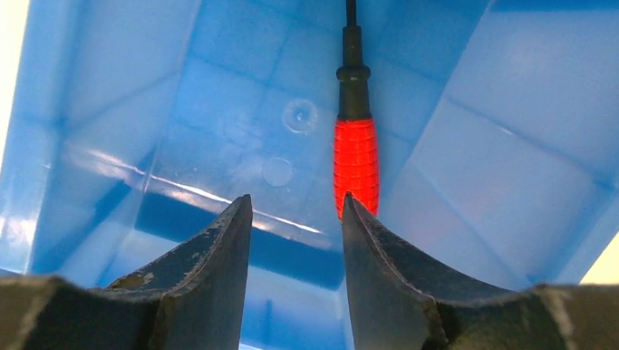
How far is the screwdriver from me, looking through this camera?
roughly 20.0 centimeters
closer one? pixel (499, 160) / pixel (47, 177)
pixel (47, 177)
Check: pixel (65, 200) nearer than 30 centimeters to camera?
yes
